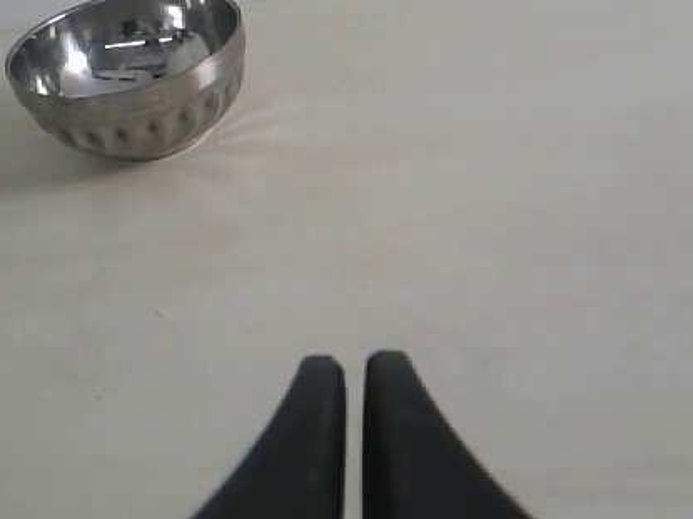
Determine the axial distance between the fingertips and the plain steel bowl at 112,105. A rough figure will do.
31 centimetres.

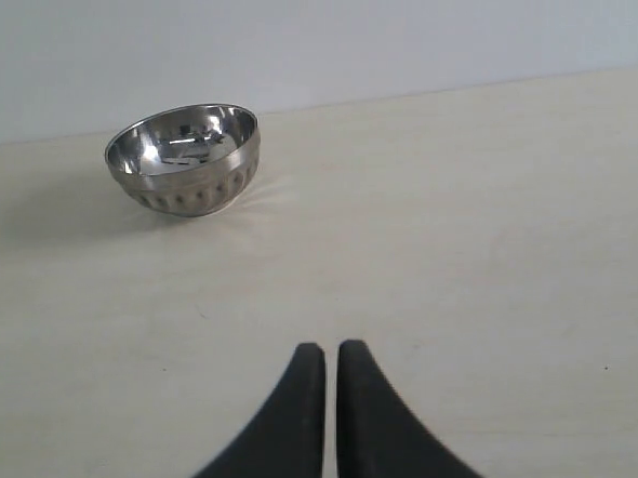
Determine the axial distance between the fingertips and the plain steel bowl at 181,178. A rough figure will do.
31 centimetres.

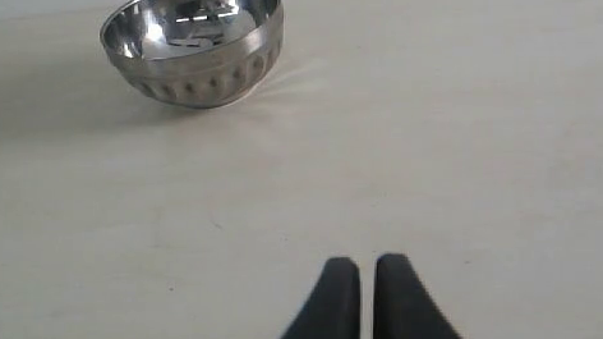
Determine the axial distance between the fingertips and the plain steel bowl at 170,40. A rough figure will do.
40 centimetres.

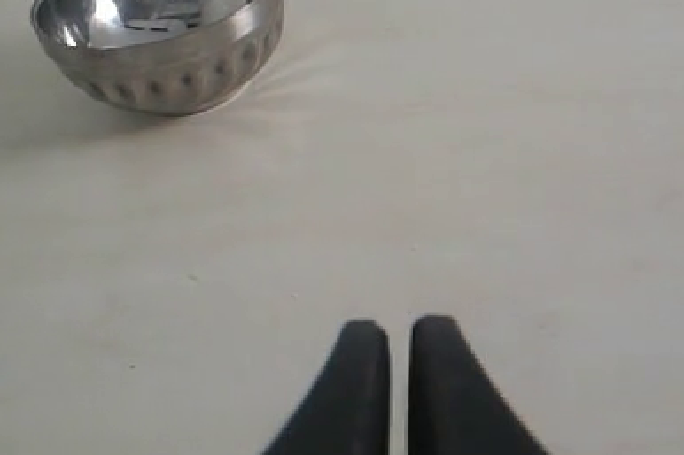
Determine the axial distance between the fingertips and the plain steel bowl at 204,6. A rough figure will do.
41 centimetres.

